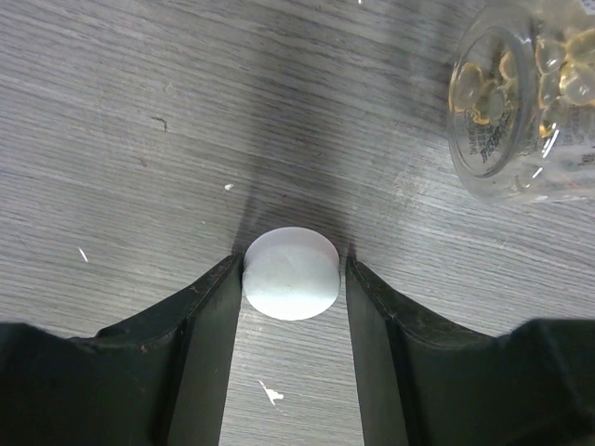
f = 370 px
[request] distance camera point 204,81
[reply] About 11.2 centimeters
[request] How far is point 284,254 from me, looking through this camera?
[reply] About 13.2 centimeters
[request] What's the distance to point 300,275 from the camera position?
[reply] About 13.6 centimeters
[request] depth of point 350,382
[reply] About 19.3 centimeters
